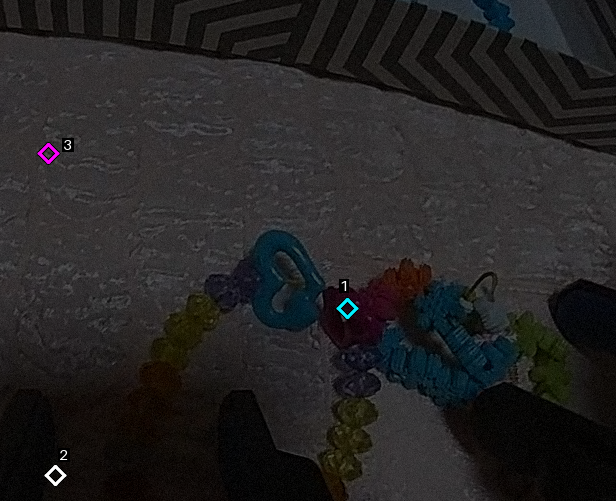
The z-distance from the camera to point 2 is 108 mm.
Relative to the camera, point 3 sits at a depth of 143 mm.
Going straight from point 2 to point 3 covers 83 mm.
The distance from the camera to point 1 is 132 mm.
